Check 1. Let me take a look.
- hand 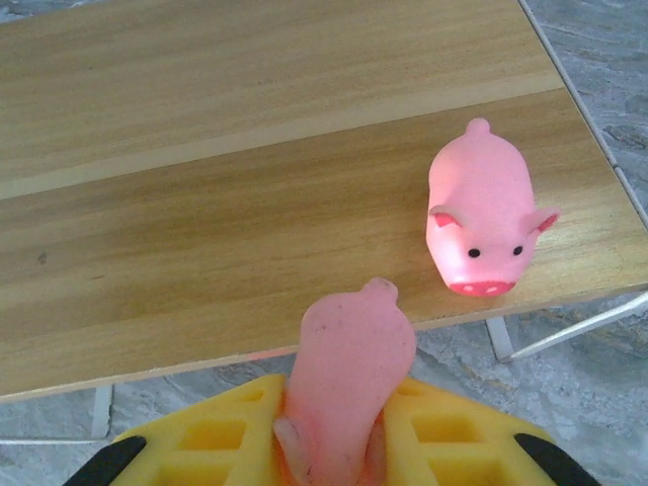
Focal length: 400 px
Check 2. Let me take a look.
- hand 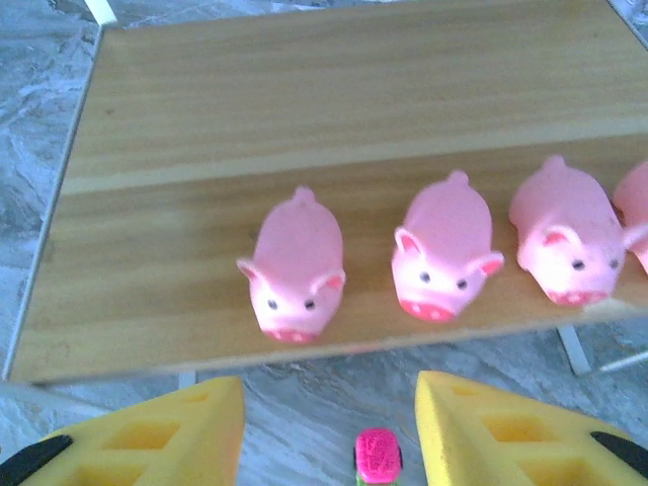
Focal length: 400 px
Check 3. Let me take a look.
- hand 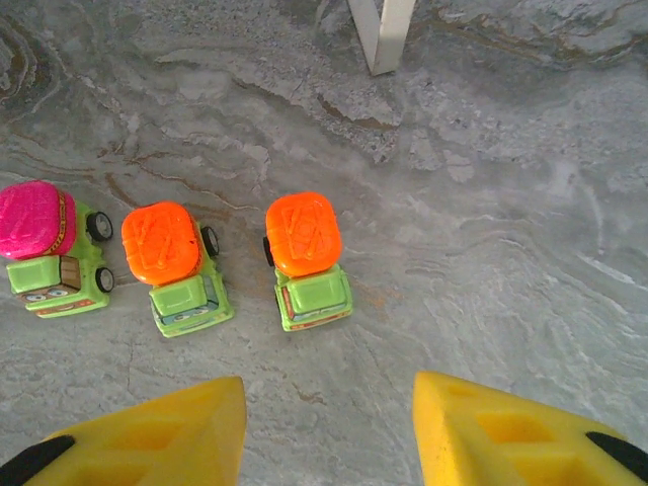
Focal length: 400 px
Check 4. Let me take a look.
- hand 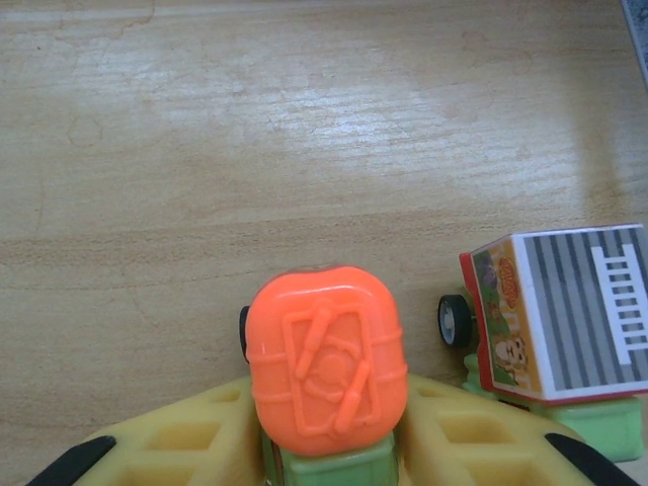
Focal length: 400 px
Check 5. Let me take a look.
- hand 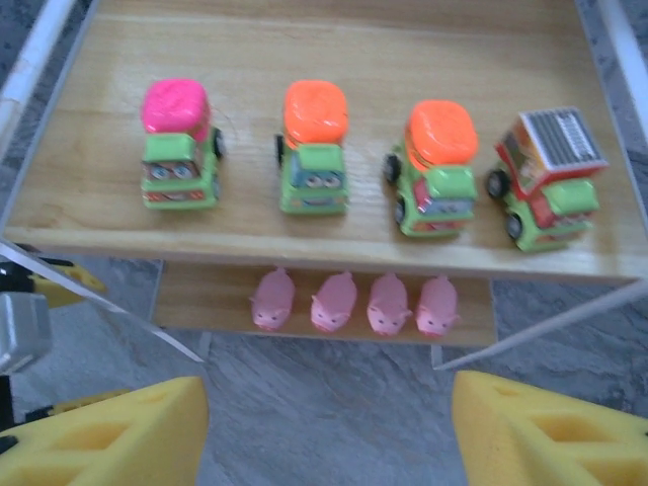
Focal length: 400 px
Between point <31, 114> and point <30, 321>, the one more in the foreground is point <30, 321>.
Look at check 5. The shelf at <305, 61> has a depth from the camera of 216 millimetres.
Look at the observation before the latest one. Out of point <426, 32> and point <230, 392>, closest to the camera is point <230, 392>.
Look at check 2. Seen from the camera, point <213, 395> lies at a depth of 79 millimetres.
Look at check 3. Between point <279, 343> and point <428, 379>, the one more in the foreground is point <428, 379>.
